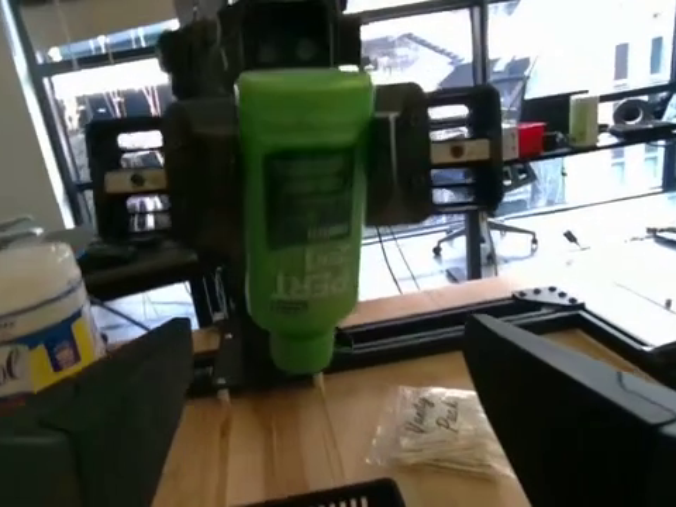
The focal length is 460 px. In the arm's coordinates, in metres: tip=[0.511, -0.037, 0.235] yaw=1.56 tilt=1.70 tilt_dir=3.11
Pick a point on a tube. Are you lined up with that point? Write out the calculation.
Tube: pixel (302, 211)
Spot straight below the gripper: below the picture
Error right in the picture ~ -0.004 m
Error up in the picture ~ 0.024 m
Picture right, in the arm's axes = (cos(yaw), sin(yaw)) = (cos(1.56), sin(1.56)) = (0.011, 1.000)
Picture up, in the arm's axes = (-sin(yaw), cos(yaw)) = (-1.000, 0.011)
Move = error right * picture right + error up * picture up = -0.004 * (0.011, 1.000) + 0.024 * (-1.000, 0.011) = (-0.024, -0.004) m
New position = tip + move = (0.511, -0.037) + (-0.024, -0.004) = (0.487, -0.041) m
Length of the move = sqrt((-0.024)**2 + (-0.004)**2) = 0.024 m
Lined up (within 0.02 m)? 0.024 >= 0.02, so no
